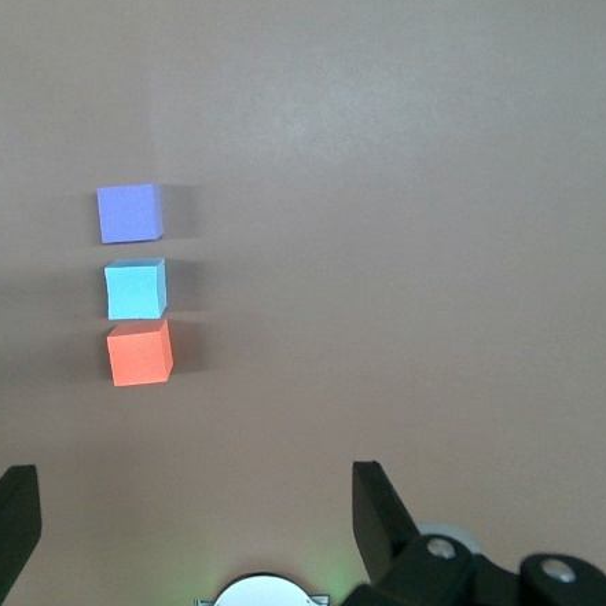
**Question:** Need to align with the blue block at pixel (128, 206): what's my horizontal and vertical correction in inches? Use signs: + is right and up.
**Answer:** (-3.8, 3.5)

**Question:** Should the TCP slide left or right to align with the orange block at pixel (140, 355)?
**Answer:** left

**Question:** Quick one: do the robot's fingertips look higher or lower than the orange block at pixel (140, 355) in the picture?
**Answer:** lower

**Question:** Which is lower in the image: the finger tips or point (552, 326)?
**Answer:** the finger tips

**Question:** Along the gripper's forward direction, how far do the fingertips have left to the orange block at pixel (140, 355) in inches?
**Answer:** 17.1

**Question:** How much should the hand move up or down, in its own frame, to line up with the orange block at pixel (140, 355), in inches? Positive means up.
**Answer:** -3.1

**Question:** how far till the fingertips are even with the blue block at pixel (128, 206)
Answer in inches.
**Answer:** 16.6

